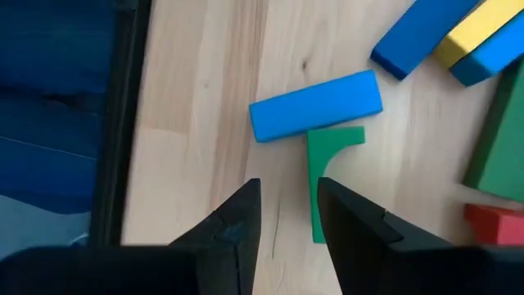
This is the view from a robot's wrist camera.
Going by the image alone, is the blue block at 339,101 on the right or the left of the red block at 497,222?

left

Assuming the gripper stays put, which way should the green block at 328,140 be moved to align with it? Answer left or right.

left

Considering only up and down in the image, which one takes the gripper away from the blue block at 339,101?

down

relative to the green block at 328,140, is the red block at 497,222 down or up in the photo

down

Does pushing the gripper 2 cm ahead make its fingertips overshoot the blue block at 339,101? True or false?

false

